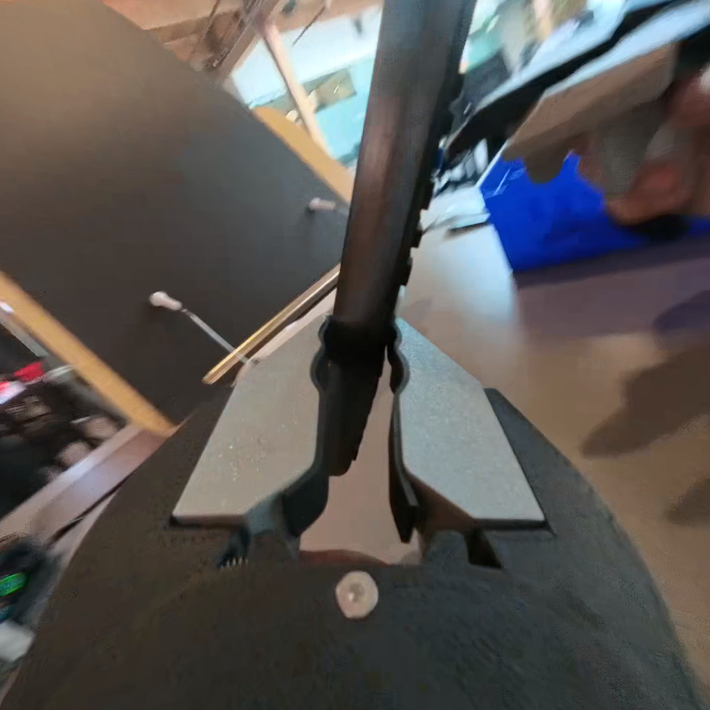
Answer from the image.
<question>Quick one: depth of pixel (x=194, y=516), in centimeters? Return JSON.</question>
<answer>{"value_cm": 6.4}</answer>
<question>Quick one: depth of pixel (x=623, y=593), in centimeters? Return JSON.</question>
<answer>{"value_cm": 5.3}</answer>
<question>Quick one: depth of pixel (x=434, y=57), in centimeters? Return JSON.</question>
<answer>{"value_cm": 8.0}</answer>
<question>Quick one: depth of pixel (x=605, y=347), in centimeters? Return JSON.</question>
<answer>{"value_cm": 24.7}</answer>
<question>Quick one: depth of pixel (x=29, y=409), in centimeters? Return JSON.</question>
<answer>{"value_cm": 205.4}</answer>
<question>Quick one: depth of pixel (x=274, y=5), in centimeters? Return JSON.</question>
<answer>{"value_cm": 458.6}</answer>
